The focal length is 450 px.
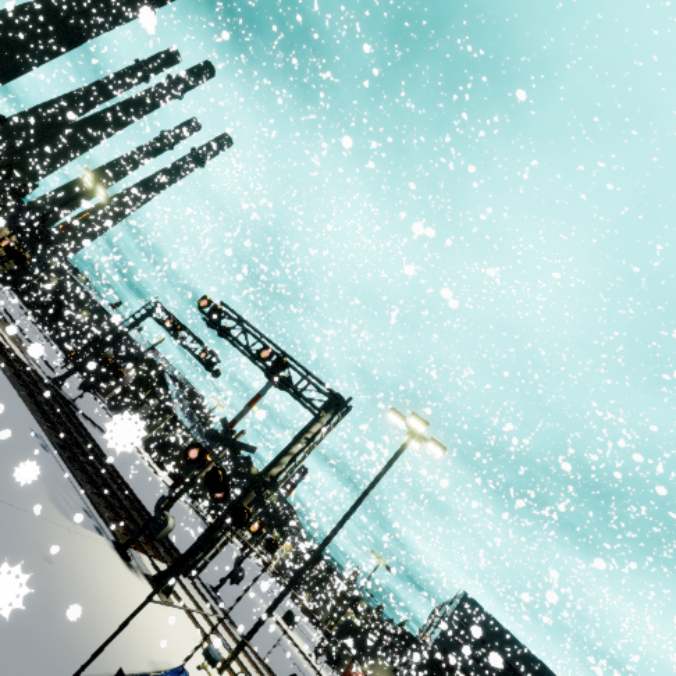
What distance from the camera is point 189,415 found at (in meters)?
63.6

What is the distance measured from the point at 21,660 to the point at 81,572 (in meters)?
4.32

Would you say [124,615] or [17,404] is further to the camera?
[17,404]

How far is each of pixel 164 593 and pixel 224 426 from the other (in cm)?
536

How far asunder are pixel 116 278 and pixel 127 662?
8.45 m

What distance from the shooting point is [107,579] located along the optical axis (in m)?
11.2

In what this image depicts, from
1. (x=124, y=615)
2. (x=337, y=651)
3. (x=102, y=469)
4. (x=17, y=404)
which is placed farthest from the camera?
(x=337, y=651)

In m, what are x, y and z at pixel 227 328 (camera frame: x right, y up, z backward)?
(-5.41, 0.52, -20.91)

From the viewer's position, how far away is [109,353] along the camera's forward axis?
5839 centimetres

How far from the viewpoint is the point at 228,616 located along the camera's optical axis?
824 inches

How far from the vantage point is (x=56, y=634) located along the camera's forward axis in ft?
24.0

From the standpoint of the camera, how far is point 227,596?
1025 inches

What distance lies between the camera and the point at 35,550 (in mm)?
8791

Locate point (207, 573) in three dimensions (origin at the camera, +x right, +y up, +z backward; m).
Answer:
(-8.15, -14.24, -27.96)

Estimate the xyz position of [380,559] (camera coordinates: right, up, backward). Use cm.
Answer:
(359, -2046, -4413)

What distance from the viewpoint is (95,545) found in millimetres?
12195

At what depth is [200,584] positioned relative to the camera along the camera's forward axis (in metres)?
21.5

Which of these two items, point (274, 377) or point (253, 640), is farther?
point (253, 640)

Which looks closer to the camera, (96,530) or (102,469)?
(96,530)

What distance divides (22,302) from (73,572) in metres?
69.6

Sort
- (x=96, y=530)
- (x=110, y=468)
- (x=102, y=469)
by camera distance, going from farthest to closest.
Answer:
(x=110, y=468)
(x=102, y=469)
(x=96, y=530)

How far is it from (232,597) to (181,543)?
4383 mm

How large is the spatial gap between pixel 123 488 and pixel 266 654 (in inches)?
422
